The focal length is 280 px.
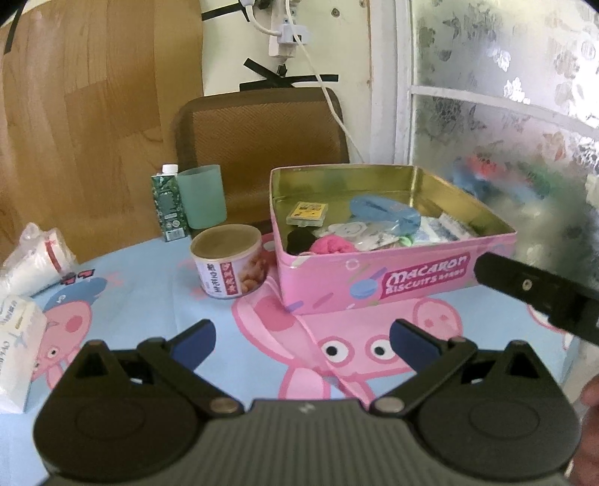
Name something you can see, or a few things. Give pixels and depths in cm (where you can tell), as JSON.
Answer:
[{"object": "open pink Macaron biscuit tin", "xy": [408, 279], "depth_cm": 26.6}, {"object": "teal cup", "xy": [202, 196], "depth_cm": 42.9}, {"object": "pink soft ball", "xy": [330, 245]}, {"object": "snack can", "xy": [228, 264], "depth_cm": 27.2}, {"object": "green carton", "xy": [169, 206], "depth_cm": 41.3}, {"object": "black soft ball", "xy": [301, 239], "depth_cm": 36.8}]

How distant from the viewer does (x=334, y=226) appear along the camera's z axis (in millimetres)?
390

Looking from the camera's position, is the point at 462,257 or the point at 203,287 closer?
the point at 462,257

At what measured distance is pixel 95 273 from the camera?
34.0cm

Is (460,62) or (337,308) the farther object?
(460,62)

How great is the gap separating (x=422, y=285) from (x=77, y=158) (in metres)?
0.567

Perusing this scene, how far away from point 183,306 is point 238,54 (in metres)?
0.450

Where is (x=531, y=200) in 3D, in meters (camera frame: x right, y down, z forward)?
(0.413, -0.102, 0.382)

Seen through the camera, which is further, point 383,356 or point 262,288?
point 262,288

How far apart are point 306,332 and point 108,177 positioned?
437 mm

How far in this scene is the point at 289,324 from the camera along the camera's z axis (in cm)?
25.8

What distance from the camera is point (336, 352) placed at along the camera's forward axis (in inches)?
9.07

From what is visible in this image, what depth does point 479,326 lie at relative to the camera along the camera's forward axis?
0.241 metres

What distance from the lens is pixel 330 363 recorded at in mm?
220

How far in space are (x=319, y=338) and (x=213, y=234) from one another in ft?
0.564

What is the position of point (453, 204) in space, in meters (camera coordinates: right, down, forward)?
(0.244, -0.087, 0.416)

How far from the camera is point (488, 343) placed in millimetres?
222

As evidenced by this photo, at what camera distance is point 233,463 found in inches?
1.53
